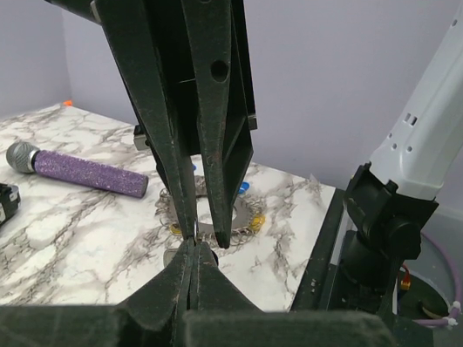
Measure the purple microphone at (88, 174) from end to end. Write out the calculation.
Real span ≈ 23.4 cm
Endpoints: (7, 152), (145, 190)
Span in pixels = √((145 - 7)² + (190 - 152)²) = 143 px
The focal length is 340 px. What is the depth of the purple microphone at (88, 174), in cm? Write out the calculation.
Distance from the camera = focal length × real span / span in pixels = 340 × 23.4 / 143 = 55.6 cm
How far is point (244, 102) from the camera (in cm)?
18.7
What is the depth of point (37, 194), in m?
0.525
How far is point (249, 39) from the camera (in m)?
0.653
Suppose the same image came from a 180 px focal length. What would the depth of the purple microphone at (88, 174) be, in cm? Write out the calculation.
Distance from the camera = focal length × real span / span in pixels = 180 × 23.4 / 143 = 29.5 cm
